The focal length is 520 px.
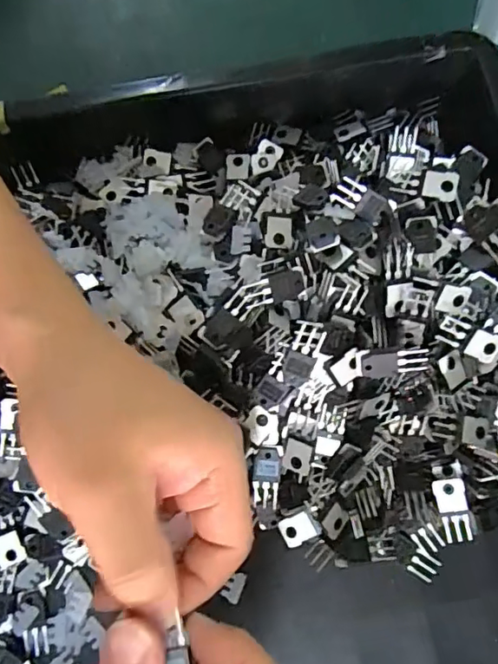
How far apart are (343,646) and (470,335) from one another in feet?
0.607

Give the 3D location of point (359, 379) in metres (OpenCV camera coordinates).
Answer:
(0.057, 0.024, 0.272)

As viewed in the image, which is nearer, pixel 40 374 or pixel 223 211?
pixel 40 374

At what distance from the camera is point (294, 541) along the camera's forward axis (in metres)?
0.293

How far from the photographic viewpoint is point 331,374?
26.6 cm

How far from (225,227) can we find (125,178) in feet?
0.281

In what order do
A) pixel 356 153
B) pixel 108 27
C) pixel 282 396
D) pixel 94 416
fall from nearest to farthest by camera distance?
pixel 94 416, pixel 282 396, pixel 356 153, pixel 108 27

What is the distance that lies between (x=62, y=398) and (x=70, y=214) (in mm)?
169

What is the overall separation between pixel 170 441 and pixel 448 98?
0.281 metres

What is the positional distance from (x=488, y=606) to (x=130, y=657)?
0.211 meters

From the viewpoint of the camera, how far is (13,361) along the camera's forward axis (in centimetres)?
19.7

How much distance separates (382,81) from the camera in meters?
0.321

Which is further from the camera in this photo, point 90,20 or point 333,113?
point 90,20

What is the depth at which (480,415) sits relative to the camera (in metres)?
0.274

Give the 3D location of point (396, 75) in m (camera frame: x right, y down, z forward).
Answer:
(0.090, -0.156, 0.319)

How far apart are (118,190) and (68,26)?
190 millimetres

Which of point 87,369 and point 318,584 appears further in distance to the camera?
point 318,584

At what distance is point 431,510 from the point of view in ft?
0.976

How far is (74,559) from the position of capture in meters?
0.301

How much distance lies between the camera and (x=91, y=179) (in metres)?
0.330

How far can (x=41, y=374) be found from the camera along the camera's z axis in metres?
0.194

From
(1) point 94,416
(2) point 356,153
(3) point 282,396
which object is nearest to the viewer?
(1) point 94,416

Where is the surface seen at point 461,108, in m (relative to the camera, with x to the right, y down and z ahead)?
(0.136, -0.143, 0.336)
